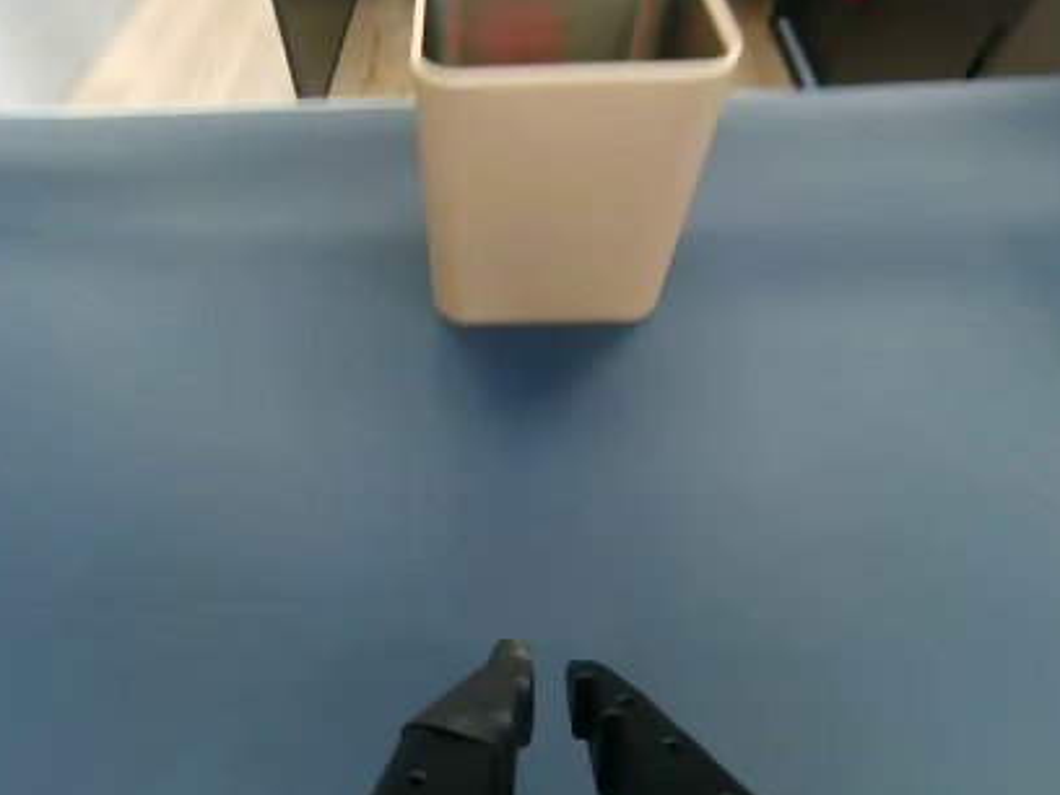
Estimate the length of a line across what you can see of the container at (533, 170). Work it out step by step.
True size: about 7.6 cm
Edges: (418, 129), (717, 122)
Apparent size = sqrt((717 - 418)^2 + (129 - 122)^2) = 299 px
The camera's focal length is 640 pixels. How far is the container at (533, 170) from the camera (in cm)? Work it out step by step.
Distance from the camera = focal length * true size / apparent size = 640 * 7.6 / 299 = 16.3 cm
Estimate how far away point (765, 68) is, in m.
1.637
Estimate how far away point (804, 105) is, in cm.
26.7
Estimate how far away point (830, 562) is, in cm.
19.0
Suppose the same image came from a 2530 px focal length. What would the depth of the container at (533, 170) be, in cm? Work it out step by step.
Distance from the camera = focal length * true size / apparent size = 2530 * 7.6 / 299 = 64.3 cm
